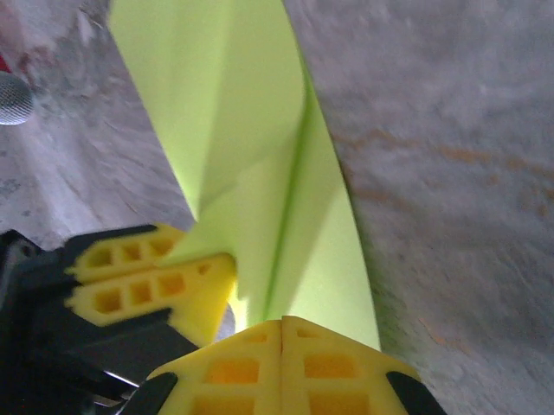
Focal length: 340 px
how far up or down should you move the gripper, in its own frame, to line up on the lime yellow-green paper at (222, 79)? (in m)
up 0.062 m
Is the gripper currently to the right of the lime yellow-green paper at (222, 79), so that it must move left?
yes
